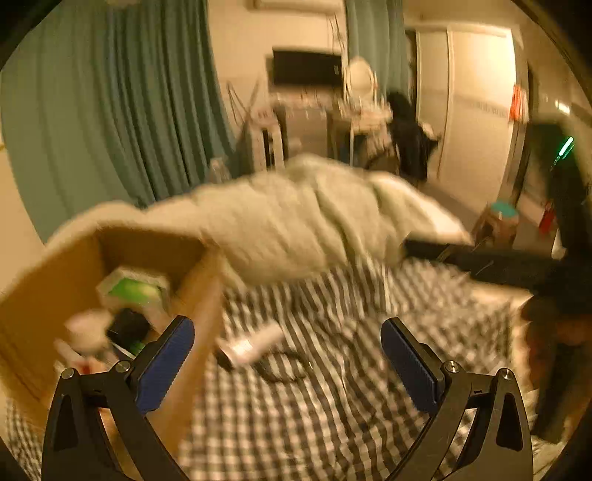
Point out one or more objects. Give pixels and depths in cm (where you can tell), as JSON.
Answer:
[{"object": "brown cardboard box", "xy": [48, 292]}, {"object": "rumpled cream blanket", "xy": [296, 222], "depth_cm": 41.1}, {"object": "checked cloth", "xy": [326, 407], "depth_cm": 23.9}, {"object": "white tape roll", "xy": [87, 329]}, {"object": "green-and-white pack", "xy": [130, 289], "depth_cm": 24.5}, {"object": "dark ring", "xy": [281, 365]}]

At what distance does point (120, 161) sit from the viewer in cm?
148.5

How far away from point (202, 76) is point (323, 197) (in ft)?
6.282

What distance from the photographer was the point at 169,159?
1716 mm

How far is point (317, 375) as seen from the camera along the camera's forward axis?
10.81 inches

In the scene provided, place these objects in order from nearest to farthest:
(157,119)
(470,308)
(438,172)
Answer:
(470,308), (157,119), (438,172)

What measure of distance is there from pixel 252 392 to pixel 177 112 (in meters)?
2.093

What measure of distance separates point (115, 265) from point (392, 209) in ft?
1.588

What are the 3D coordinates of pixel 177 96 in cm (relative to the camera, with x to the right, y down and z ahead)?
(-95.4, -134.2, 144.0)

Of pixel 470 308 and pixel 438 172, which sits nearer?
pixel 470 308

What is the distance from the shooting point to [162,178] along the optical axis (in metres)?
1.803

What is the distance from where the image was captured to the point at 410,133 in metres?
1.352

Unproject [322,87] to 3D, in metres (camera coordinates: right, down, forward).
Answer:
(0.334, -1.649, 1.814)

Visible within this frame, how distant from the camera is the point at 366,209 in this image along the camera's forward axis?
407 millimetres

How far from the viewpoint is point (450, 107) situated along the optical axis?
1557 mm

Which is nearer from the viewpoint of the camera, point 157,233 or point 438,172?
point 157,233

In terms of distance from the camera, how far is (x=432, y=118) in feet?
6.040

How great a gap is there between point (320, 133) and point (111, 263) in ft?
6.542
